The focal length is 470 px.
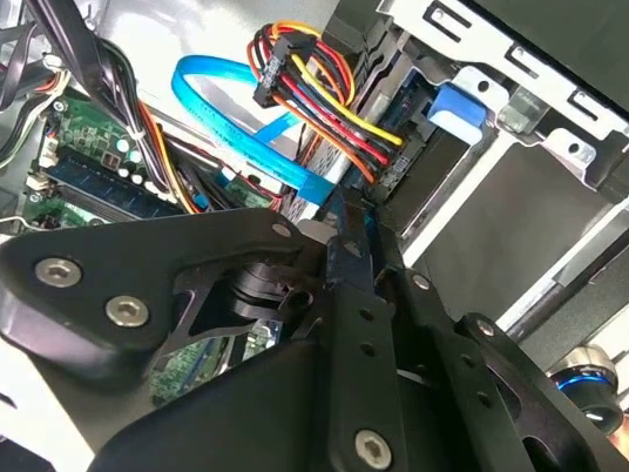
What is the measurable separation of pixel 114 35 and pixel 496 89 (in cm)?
24.2

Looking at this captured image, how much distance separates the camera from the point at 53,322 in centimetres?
6.4

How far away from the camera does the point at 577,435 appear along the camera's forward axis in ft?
0.292

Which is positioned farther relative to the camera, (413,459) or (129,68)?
(129,68)

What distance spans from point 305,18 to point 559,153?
0.599ft

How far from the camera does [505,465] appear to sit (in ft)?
0.226

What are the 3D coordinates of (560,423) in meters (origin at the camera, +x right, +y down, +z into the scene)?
(0.051, 0.039, 0.093)

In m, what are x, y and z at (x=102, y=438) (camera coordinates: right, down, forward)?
(-0.028, 0.027, 0.062)

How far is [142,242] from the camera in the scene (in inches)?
3.36

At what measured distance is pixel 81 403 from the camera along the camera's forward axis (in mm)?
64

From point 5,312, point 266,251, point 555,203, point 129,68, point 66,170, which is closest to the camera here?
point 5,312

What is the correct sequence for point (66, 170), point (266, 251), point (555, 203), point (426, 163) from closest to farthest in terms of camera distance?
point (266, 251)
point (426, 163)
point (555, 203)
point (66, 170)

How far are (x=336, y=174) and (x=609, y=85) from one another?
8.3 centimetres

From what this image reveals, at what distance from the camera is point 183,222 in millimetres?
96

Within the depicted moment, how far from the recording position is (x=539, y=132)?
5.56 inches

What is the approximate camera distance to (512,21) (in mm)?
111

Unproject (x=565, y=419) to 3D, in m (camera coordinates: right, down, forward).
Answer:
(0.051, 0.038, 0.092)

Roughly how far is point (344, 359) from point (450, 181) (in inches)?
3.80

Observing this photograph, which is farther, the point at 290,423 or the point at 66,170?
the point at 66,170

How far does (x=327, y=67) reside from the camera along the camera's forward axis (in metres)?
0.186

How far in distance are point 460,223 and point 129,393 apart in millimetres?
237

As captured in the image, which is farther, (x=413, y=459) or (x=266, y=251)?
(x=266, y=251)

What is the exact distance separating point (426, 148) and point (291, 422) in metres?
0.105
